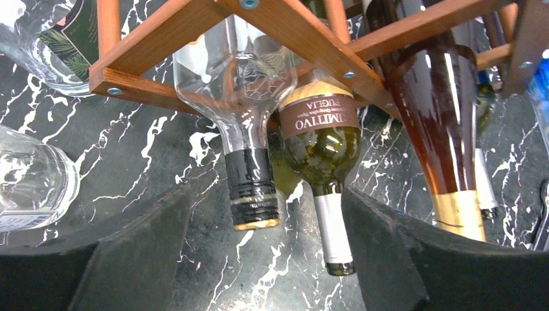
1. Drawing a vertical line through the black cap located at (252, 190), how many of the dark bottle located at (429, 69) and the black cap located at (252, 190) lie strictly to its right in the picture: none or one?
one
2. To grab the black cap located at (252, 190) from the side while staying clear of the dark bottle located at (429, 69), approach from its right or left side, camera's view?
left
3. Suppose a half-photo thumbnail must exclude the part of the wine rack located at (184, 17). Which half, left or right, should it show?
right
